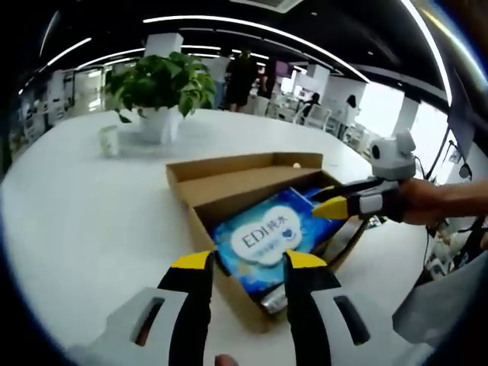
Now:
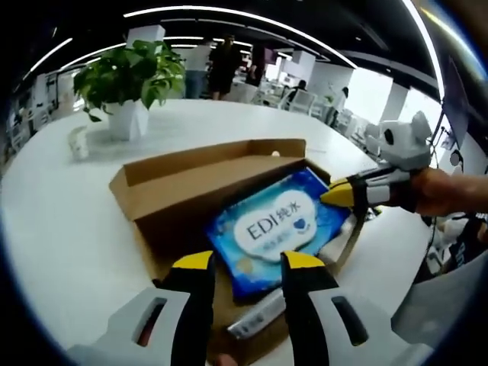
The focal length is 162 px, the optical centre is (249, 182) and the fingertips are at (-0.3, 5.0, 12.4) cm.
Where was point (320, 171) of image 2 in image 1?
[335, 181]
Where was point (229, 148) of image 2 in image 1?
[257, 158]
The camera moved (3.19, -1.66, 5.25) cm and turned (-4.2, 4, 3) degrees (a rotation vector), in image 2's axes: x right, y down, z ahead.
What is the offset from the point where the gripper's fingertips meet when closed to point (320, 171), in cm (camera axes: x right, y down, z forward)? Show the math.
In image 1: (335, 181)
Lens distortion: small
With the camera's turn undone = (335, 181) rotated by (4.2, -4, -3) degrees = (321, 165)
Parallax in y = 165 - 171 = -6 px, too small to triangulate
Depth ≈ 27.6 cm
Right of the camera ≈ 13.0 cm
Down from the camera ≈ -1.9 cm
Offset = (right, down, depth) - fingertips = (13.0, -1.9, 27.6) - (-0.3, 5.0, 12.4) = (13.3, -6.9, 15.2) cm
Between the fingers? no
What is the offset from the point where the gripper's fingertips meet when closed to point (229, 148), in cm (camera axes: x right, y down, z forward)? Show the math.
In image 1: (257, 158)
Lens distortion: too large to triangulate
Depth ≈ 35.3 cm
Right of the camera ≈ -4.6 cm
Down from the camera ≈ -7.6 cm
Offset = (right, down, depth) - fingertips = (-4.6, -7.6, 35.3) - (-0.3, 5.0, 12.4) = (-4.3, -12.6, 22.9) cm
Between the fingers? no
